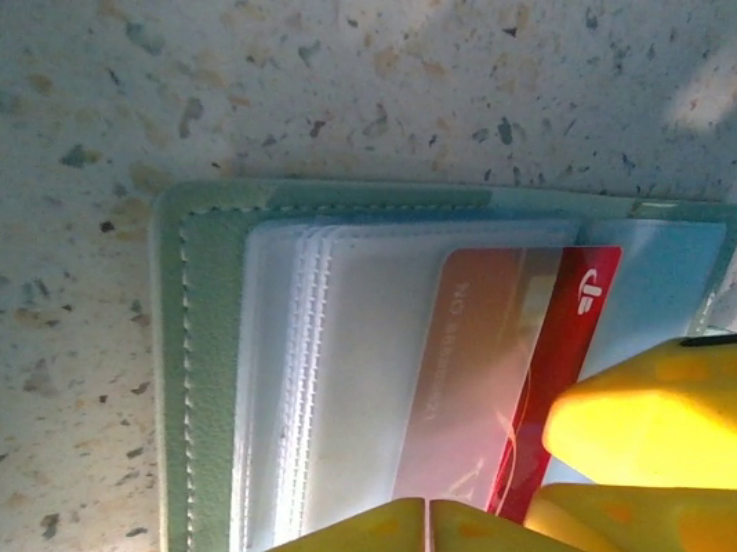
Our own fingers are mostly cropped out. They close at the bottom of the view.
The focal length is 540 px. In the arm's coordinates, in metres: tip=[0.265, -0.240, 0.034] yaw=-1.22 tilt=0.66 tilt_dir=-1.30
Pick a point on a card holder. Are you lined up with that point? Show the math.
Card holder: at (199, 400)
Where the gripper would land if it went straight down: (380, 477)
Gap right in the picture ≈ -0.026 m
Gap up in the picture ≈ 0.025 m
Picture right, in the arm's axes = (cos(yaw), sin(yaw)) = (cos(-1.22), sin(-1.22)) = (0.344, -0.939)
Picture up, in the arm's axes = (-sin(yaw), cos(yaw)) = (0.939, 0.344)
Move = gap right × picture right + gap up × picture up = -0.026 × (0.344, -0.939) + 0.025 × (0.939, 0.344) = (0.015, 0.033) m
New position = tip + move = (0.265, -0.240) + (0.015, 0.033) = (0.280, -0.207) m
Distance to move = √(0.015² + 0.033²) = 0.036 m
Lined up (within 0.02 m)? 0.036 ≥ 0.02, so no
